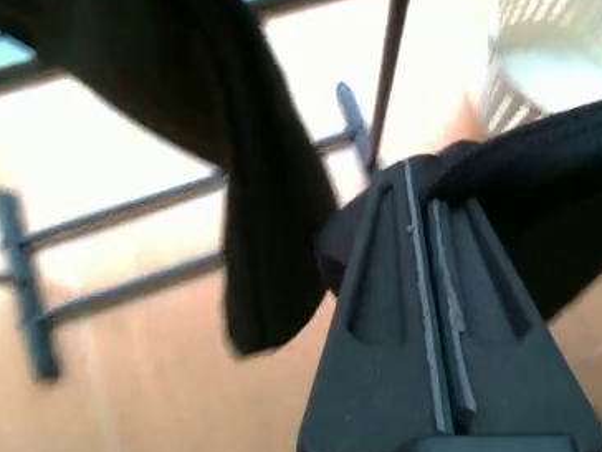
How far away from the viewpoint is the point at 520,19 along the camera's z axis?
114.2 cm

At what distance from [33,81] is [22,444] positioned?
0.758 m

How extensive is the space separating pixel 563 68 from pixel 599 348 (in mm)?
629

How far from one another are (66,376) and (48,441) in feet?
0.400

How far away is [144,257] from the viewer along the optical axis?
1.185 m

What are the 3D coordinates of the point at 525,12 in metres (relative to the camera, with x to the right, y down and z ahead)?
(0.492, -0.471, 1.118)

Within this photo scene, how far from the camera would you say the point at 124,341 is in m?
1.159

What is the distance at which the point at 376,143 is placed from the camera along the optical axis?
3.291ft

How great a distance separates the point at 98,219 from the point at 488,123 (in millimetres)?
847

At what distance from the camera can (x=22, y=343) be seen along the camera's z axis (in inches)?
46.30

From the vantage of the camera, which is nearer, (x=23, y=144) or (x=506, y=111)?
(x=506, y=111)

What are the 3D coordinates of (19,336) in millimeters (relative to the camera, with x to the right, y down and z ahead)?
(-558, 221, 1179)

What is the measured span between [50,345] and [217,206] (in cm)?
42.4

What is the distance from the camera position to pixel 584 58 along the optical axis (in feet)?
3.760

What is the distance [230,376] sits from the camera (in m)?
1.128

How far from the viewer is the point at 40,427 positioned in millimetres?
1142

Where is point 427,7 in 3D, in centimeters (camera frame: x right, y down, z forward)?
(30.4, -52.5, 125.1)

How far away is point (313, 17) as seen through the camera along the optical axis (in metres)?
1.266

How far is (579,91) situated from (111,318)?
3.698 ft
